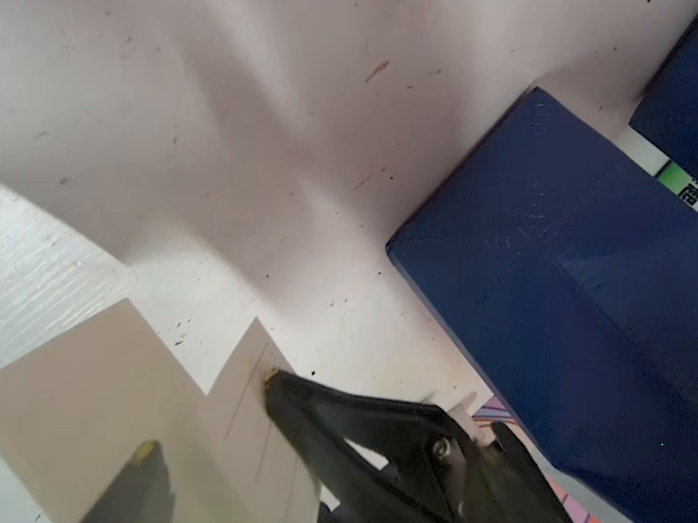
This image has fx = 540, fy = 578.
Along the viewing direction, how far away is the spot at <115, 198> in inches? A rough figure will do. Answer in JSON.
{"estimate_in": 6}
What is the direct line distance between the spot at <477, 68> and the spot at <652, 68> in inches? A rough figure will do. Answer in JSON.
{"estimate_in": 8}
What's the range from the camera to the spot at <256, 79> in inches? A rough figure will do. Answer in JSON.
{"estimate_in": 6}
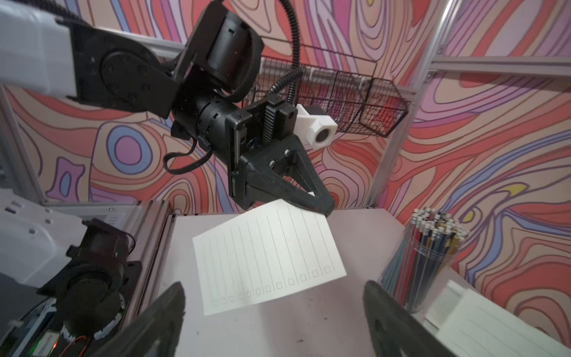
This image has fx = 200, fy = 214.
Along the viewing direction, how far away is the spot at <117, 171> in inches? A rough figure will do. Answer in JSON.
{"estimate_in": 20}
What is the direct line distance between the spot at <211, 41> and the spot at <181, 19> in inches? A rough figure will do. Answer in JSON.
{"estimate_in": 13}
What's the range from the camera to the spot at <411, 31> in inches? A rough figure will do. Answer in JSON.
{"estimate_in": 22}
